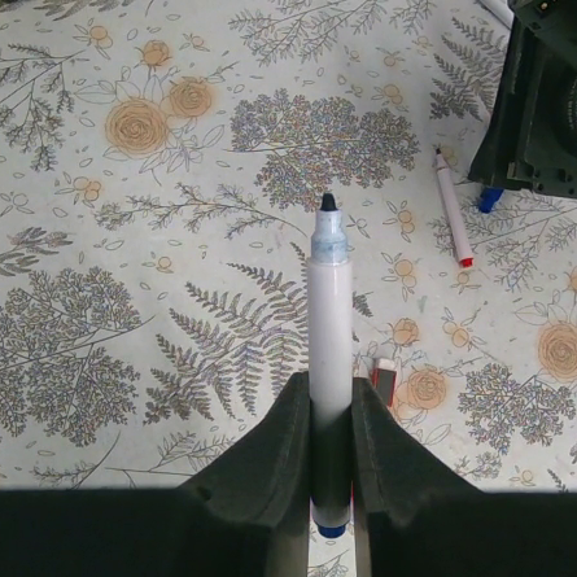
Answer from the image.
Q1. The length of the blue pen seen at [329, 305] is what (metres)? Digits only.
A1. 0.07

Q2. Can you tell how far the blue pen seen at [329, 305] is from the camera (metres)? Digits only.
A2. 0.11

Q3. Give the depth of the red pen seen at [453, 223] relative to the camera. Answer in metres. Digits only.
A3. 0.39

